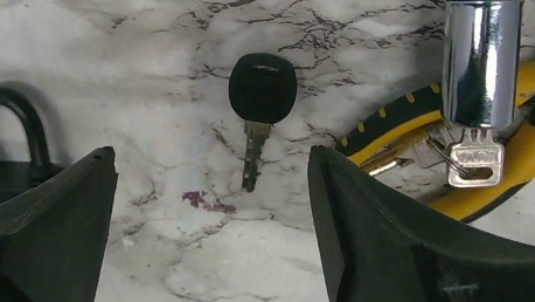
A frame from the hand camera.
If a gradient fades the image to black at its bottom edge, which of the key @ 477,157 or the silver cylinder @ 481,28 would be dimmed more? The key
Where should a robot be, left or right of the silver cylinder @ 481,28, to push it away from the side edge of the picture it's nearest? Right
